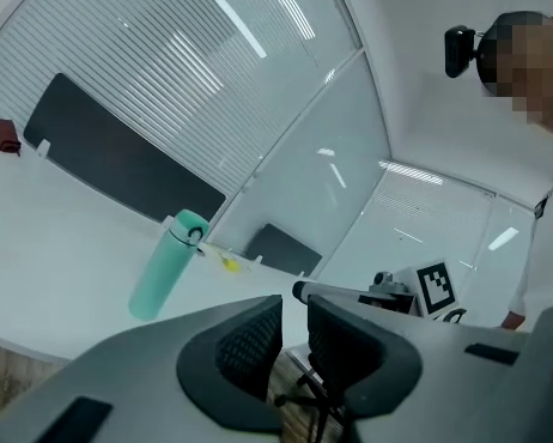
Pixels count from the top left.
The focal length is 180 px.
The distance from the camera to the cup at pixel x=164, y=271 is 28.9 centimetres.
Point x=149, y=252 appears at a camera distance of 49.6 centimetres.
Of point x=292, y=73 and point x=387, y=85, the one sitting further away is point x=387, y=85.
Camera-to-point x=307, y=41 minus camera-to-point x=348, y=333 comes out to 61.4 centimetres.
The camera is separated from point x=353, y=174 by 140.9 centimetres.
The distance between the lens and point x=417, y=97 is 158.2 centimetres.
